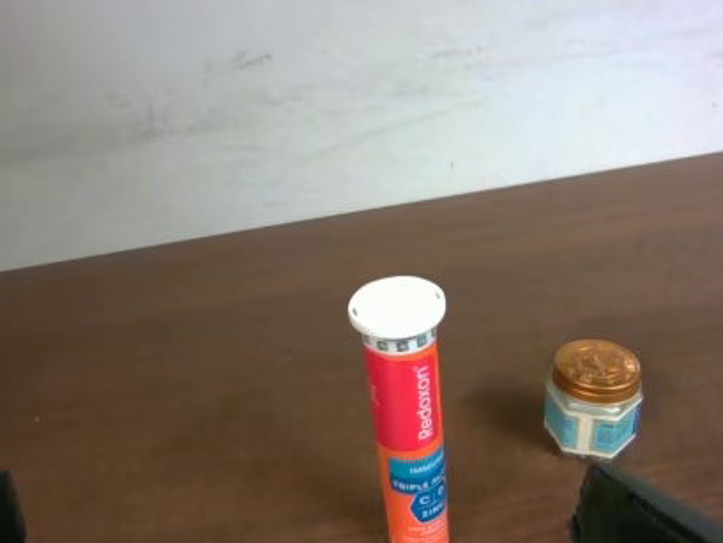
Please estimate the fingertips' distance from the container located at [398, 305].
Close to 11.4 cm.
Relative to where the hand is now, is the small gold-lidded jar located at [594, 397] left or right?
Right, as far as I can tell.
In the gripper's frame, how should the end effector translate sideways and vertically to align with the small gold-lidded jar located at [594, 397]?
You'd move 13.9 cm right and 9.1 cm down.
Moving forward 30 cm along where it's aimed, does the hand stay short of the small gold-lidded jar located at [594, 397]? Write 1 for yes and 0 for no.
0
